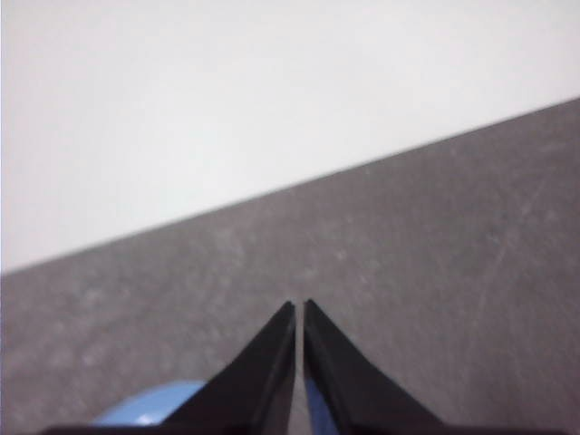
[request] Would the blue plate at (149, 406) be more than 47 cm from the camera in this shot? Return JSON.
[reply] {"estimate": false}
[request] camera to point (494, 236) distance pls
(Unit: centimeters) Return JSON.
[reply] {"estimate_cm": 43.8}
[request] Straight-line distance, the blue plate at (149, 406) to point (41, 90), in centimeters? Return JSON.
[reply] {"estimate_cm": 60.7}
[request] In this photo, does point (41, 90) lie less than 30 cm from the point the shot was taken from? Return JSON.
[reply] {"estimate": false}
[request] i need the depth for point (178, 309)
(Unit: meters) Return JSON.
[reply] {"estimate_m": 0.518}
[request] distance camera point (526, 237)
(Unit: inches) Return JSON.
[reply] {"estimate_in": 16.4}
